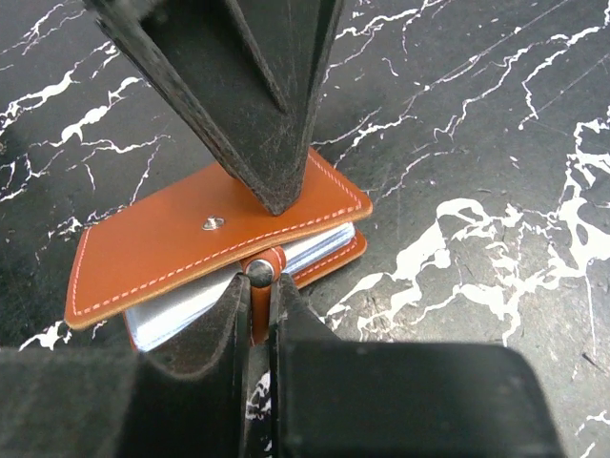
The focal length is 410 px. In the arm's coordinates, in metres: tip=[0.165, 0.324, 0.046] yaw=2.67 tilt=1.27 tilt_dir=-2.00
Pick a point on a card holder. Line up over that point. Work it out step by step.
Card holder: pixel (200, 226)
Going straight down, the gripper lands at: (274, 302)
Gap right in the picture: about -0.021 m
Gap up in the picture: about 0.020 m
Picture right, in the arm's axes = (cos(yaw), sin(yaw)) = (cos(2.67), sin(2.67)) = (-0.891, 0.454)
Picture up, in the arm's axes = (-sin(yaw), cos(yaw)) = (-0.454, -0.891)
Move = gap right * picture right + gap up * picture up = -0.021 * (-0.891, 0.454) + 0.020 * (-0.454, -0.891) = (0.010, -0.027) m
New position = tip + move = (0.165, 0.324) + (0.010, -0.027) = (0.175, 0.297) m
Length of the move = sqrt(0.010^2 + (-0.027)^2) = 0.029 m
Already lined up (within 0.02 m)? 0.029 >= 0.02, so no
